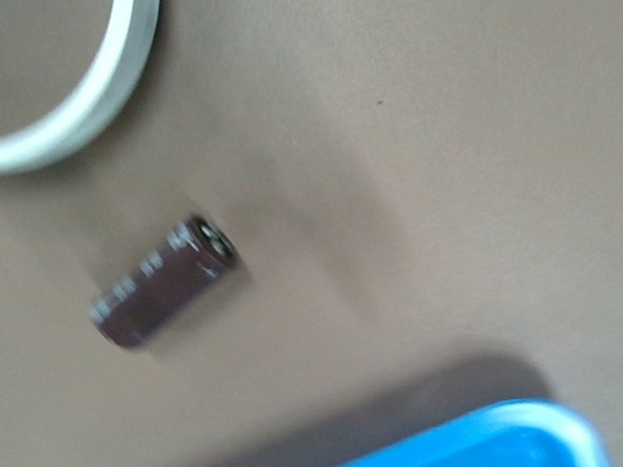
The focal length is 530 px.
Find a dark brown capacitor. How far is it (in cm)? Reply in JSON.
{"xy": [196, 254], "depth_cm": 21.3}
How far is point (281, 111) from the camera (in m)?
0.224
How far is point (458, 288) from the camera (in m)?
0.243
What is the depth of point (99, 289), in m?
0.246
